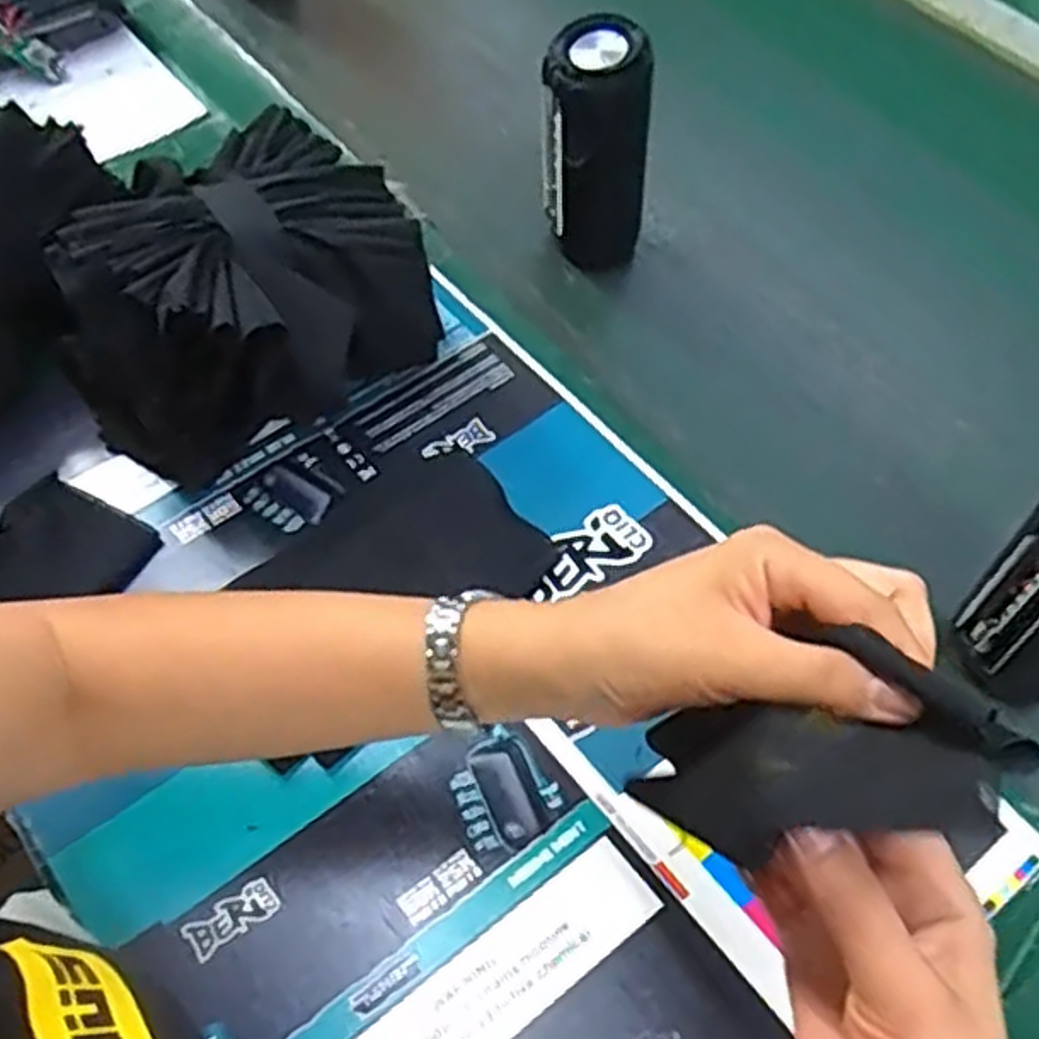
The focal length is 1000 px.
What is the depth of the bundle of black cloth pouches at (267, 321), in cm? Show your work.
Opposite edges: (73, 384), (404, 203)
True size ≈ 21.8 cm
Apparent size = √((404 - 73)² + (384 - 203)²) = 377 px
Distance from the camera = focal length × true size / apparent size = 1000 × 21.8 / 377 = 57.8 cm
